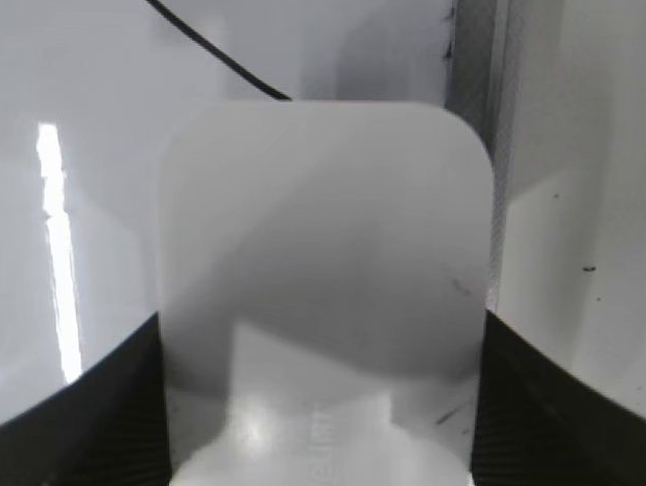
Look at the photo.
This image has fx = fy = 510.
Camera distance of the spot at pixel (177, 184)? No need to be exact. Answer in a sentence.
It's roughly 9 centimeters from the lens.

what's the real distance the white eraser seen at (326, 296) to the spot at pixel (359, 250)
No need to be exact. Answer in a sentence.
My estimate is 1 centimeter.

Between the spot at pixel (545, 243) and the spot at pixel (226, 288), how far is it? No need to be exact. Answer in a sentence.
It comes to 10 centimeters.

